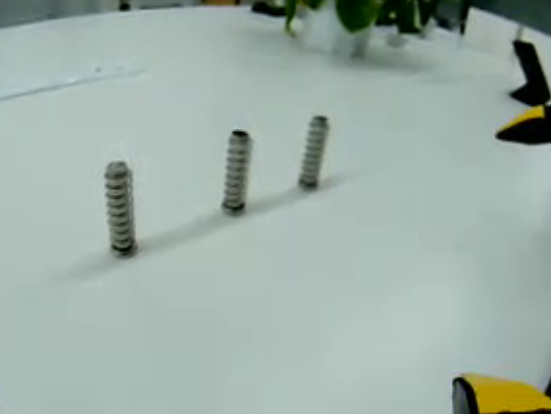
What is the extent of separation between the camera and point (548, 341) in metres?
0.217

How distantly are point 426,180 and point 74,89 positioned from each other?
42.2cm

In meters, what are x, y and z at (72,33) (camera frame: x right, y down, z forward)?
(-0.417, -0.367, 0.729)

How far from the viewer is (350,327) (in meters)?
0.216

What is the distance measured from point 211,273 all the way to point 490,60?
134.2 centimetres

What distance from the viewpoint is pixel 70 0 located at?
114.3 centimetres

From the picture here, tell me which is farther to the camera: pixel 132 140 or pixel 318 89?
pixel 318 89

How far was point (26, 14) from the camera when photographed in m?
1.055

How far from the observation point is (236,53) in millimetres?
673

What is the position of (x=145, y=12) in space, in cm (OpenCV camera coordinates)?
(-34.8, -54.4, 101.0)

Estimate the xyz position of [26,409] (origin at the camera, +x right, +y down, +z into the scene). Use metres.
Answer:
(-0.107, 0.091, 0.140)

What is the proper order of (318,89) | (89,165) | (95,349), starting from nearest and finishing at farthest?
(95,349) → (89,165) → (318,89)

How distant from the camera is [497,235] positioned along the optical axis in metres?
0.313

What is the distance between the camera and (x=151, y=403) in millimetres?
160

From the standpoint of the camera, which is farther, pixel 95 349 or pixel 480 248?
pixel 480 248

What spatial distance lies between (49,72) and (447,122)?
1.889ft

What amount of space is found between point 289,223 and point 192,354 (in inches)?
5.02

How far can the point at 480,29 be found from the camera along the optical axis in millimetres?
1298

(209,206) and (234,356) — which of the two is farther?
(209,206)

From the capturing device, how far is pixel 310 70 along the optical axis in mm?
634

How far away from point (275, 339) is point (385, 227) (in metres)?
0.138

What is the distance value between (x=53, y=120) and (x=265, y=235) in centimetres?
27.0

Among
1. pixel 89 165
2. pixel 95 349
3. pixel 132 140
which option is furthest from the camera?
pixel 132 140
